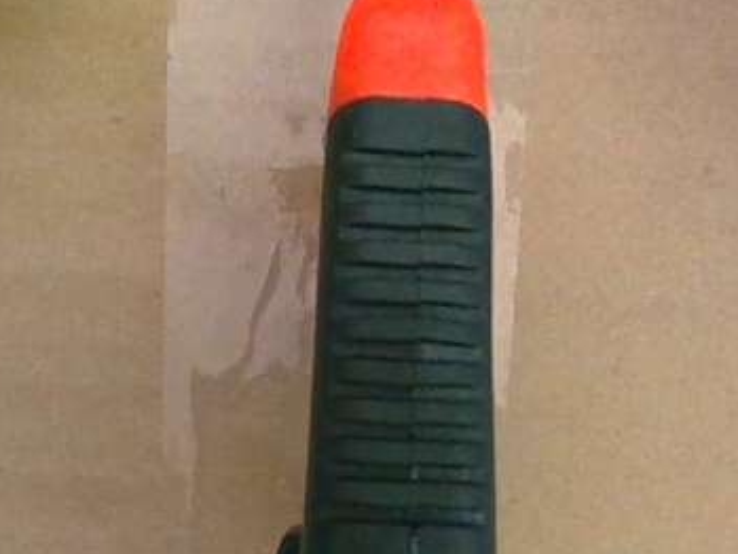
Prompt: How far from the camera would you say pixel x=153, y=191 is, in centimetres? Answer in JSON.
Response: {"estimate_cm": 10.6}

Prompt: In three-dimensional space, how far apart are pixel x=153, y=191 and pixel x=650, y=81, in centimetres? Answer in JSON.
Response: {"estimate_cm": 6.5}

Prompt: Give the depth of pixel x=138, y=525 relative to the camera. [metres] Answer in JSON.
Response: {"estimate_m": 0.110}

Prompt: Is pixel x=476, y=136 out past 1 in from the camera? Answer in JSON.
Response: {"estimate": true}

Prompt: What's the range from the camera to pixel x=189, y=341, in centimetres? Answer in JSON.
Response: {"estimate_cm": 10.8}

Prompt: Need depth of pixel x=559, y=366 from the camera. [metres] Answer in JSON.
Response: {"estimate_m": 0.110}

